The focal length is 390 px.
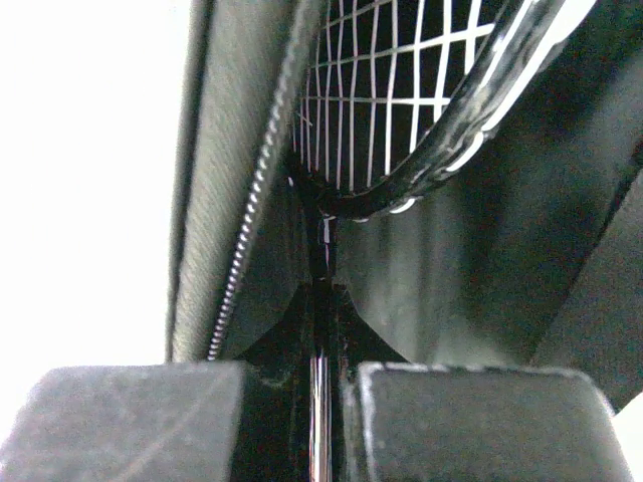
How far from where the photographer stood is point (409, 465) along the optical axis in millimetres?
29

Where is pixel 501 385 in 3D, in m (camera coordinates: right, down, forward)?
(0.015, 0.012, 0.032)

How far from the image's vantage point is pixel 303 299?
0.123 m

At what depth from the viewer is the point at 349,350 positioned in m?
0.085

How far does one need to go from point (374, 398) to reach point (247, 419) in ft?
0.036

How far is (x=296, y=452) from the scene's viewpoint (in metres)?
0.064

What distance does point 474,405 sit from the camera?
0.031 meters

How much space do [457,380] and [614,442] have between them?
12 mm

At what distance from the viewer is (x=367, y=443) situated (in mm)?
31

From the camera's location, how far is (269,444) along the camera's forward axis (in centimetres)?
4.5

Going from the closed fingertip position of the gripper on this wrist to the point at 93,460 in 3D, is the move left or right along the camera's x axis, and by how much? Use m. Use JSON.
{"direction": "left", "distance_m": 0.016}

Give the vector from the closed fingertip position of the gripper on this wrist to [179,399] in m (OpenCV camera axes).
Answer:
(-0.010, -0.007, -0.117)

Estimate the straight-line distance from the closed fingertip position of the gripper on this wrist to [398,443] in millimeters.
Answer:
120

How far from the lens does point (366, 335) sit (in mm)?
93

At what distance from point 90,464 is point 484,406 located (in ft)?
0.100

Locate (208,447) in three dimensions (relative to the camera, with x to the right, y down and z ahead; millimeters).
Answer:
(-9, 15, 30)

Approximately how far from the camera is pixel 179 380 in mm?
33

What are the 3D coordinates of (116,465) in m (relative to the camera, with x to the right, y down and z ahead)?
(-0.016, 0.016, 0.029)

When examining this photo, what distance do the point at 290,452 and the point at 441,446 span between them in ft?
0.119
